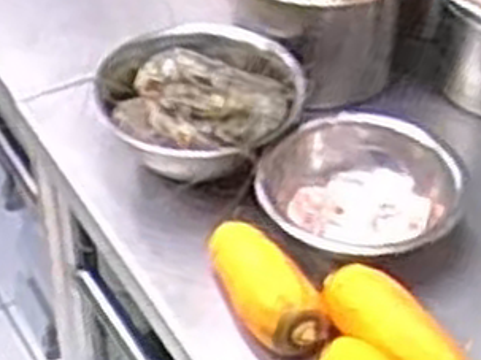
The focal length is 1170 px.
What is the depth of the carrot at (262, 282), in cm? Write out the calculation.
Edges: (213, 231), (317, 353)
Real span ≈ 12.2 cm
Span in pixels = √((317 − 213)² + (353 − 231)²) = 160 px
Depth = focal length × real span / span in pixels = 1170 × 12.2 / 160 = 89.2 cm
